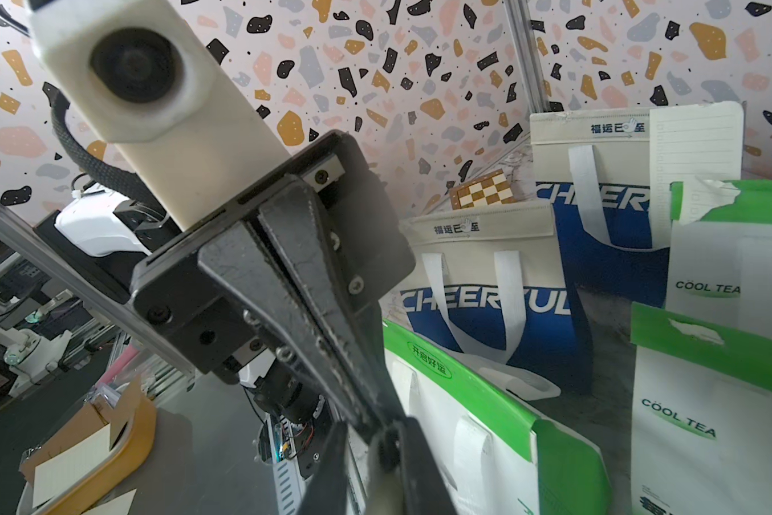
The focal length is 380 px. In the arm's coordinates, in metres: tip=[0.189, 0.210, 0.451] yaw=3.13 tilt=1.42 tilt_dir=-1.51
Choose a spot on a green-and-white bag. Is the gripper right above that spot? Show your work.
Green-and-white bag: pixel (523, 473)
Spot straight below the gripper: (379, 438)
Gap right in the picture ≈ 0.011 m
Gap up in the picture ≈ 0.069 m, after correcting for the viewing angle (in raw pixels, the point is below the landing spot)
Picture right, in the arm's axes = (cos(yaw), sin(yaw)) = (cos(3.13), sin(3.13)) = (-1.000, 0.012)
Picture up, in the arm's axes = (-sin(yaw), cos(yaw)) = (-0.012, -1.000)
Move = gap right · picture right + gap up · picture up = 0.011 · (-1.000, 0.012) + 0.069 · (-0.012, -1.000) = (-0.012, -0.069) m
New position = tip + move = (0.189, 0.210) + (-0.012, -0.069) = (0.177, 0.141) m
Distance to move = √((-0.012)² + (-0.069)²) = 0.070 m
Lined up (within 0.02 m)? 0.070 ≥ 0.02, so no
